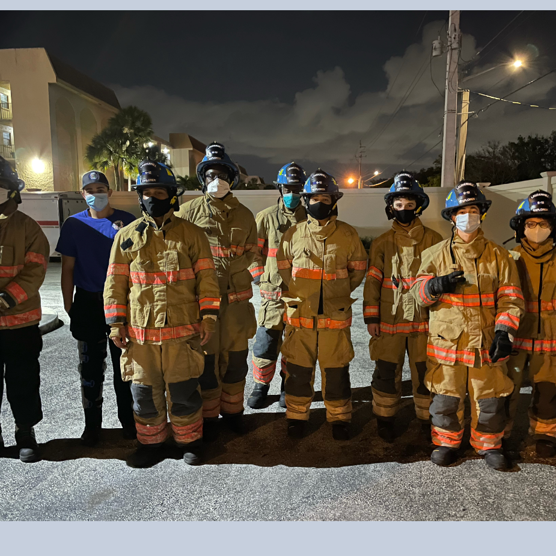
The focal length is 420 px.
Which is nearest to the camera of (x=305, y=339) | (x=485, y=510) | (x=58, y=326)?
(x=485, y=510)

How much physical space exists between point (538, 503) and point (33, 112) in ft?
102

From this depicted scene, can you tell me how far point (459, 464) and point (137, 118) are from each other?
27.2 metres

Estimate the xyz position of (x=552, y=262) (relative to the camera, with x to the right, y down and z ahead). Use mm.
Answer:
(2205, -123, 3441)

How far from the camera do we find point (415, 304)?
362cm

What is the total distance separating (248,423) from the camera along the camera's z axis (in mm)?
4067

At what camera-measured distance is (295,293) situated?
3699mm

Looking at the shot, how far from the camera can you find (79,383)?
5.03 m

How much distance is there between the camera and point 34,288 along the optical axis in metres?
3.30

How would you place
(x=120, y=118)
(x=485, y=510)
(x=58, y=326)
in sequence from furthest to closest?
(x=120, y=118), (x=58, y=326), (x=485, y=510)

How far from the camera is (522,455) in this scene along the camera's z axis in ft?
11.5

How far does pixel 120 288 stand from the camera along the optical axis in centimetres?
318

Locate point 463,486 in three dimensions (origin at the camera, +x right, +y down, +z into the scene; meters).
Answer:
(1.31, 1.48, 3.08)

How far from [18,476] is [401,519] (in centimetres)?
276

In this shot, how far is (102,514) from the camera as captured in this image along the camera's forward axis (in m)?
2.78

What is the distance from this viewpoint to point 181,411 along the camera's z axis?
3302mm

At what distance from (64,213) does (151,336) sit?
56.4ft

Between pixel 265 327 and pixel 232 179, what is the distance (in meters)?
1.60

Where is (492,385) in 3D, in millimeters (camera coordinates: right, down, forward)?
(1589, 795, 3195)

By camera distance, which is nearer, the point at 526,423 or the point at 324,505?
the point at 324,505

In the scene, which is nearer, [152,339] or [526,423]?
[152,339]

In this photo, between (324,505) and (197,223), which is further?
(197,223)

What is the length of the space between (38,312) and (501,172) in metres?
34.4
